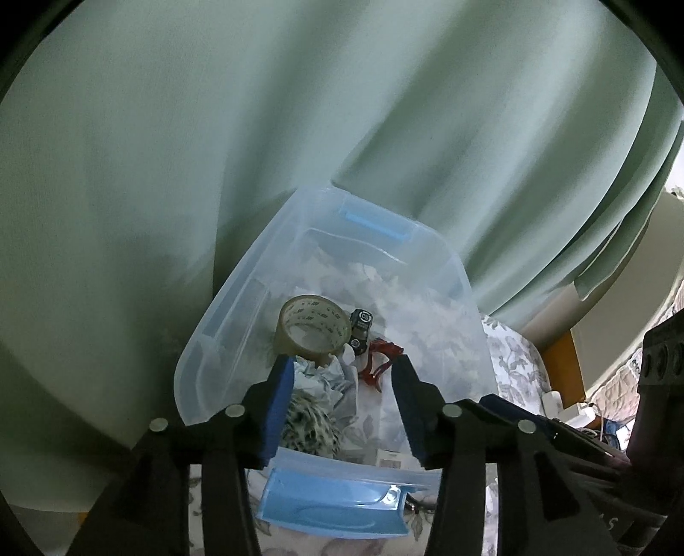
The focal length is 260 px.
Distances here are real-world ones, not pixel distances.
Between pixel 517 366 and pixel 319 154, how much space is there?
544mm

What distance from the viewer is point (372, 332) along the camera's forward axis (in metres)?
0.391

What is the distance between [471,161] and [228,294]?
346 millimetres

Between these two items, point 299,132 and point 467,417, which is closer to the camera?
point 467,417

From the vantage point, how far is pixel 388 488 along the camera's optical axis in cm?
12.5

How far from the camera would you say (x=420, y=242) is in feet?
1.093

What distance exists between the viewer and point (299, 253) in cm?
43.5

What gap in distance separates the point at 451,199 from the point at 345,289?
223 mm

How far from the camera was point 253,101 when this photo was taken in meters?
0.252

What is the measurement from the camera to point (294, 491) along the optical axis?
4.48 inches

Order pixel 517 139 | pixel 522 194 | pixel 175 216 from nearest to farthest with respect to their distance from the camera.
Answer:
pixel 175 216, pixel 517 139, pixel 522 194

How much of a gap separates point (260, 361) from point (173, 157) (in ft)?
0.797

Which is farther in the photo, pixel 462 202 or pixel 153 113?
pixel 462 202

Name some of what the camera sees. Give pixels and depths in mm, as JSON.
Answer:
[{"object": "spotted scrunchie", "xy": [310, 428], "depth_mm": 189}]

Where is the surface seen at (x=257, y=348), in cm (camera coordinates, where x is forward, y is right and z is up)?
(30.8, -10.3, -6.7)

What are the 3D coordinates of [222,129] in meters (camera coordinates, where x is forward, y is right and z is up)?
(0.210, -0.120, 0.168)

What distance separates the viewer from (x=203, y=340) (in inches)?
5.00

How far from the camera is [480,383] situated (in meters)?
0.179
